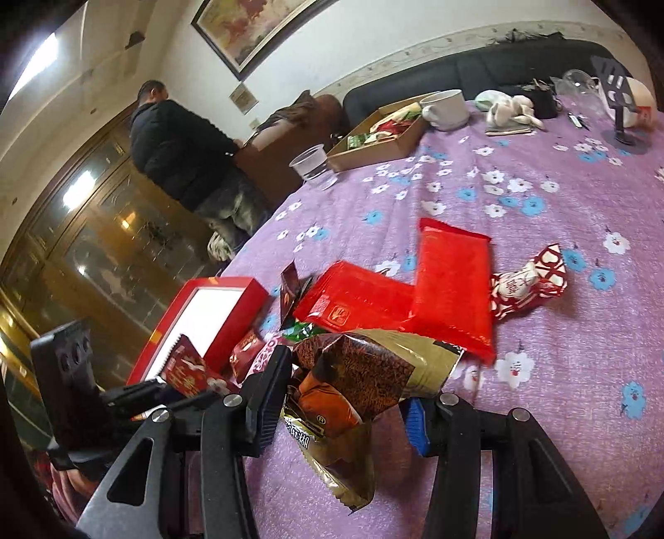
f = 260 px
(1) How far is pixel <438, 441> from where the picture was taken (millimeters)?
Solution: 64 millimeters.
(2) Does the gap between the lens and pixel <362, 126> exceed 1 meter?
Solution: No.
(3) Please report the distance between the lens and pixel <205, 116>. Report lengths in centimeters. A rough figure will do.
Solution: 229 centimeters.
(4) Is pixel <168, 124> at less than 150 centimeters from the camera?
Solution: Yes.
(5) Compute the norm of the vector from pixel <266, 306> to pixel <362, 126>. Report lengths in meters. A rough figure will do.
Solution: 0.53 meters.
